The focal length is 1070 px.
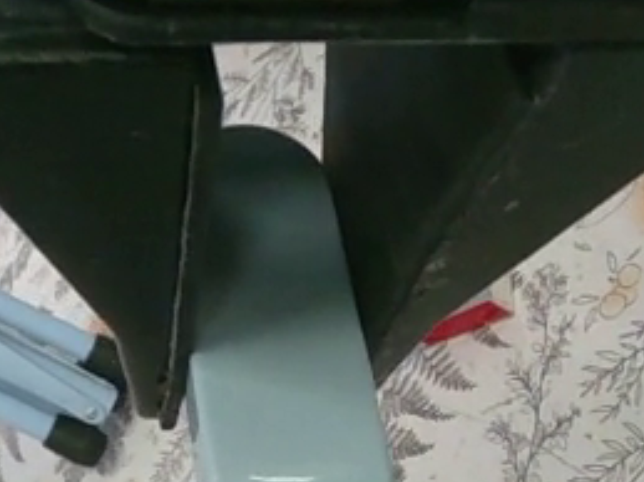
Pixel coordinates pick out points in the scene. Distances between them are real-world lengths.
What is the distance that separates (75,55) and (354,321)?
58 millimetres

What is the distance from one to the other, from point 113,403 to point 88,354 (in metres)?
0.025

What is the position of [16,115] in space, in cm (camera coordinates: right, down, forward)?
(-2.4, -1.0, 8.7)

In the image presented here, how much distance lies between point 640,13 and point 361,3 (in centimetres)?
2.3

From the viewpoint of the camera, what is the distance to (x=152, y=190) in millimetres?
100

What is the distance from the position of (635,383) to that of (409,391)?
9.0cm

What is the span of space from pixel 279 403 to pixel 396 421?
26.4 centimetres

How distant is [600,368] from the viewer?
0.330 m

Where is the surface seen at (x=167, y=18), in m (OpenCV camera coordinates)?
(-0.011, -0.016, 0.081)

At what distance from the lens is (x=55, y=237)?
103mm

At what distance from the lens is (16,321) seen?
46.9 centimetres

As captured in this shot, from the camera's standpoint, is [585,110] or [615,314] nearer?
[585,110]

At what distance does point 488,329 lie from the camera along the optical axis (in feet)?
1.210

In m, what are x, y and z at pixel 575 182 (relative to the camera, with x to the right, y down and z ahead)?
(0.026, -0.006, 0.110)

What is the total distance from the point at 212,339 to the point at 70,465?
416 mm

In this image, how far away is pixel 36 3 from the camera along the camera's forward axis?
0.082m

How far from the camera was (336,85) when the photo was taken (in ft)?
0.461

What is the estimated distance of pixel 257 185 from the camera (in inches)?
5.56

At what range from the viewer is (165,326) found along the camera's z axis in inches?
4.82
